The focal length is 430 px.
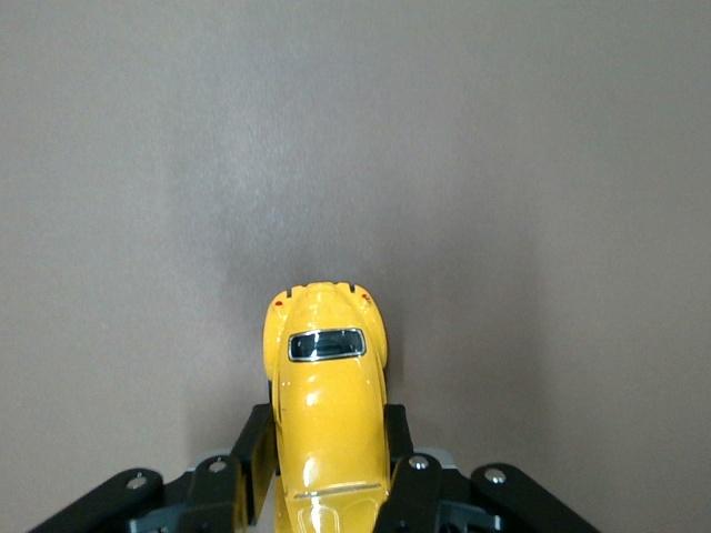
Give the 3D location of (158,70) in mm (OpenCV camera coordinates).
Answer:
(-83, -82, 176)

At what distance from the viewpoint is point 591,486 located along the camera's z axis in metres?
0.18

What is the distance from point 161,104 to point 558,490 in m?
0.23

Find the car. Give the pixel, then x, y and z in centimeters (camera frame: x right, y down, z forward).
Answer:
(327,400), at (-1.0, 4.4, 14.2)

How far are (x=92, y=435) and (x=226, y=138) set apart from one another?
0.13m

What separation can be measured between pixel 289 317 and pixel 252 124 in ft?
0.27

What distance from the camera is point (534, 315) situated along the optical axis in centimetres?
18.4

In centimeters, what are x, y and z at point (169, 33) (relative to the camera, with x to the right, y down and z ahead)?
(-7.8, -9.7, 17.6)

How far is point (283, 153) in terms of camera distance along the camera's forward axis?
0.587 ft

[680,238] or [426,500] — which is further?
[680,238]

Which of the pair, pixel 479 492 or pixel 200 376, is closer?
pixel 479 492

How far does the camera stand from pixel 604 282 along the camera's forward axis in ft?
0.61

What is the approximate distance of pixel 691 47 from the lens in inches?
7.44

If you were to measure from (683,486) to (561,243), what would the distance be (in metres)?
0.12

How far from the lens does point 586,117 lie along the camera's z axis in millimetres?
186

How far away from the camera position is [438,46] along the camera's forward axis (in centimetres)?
18.3

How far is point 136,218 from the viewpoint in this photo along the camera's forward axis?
175 mm

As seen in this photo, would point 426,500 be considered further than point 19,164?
No
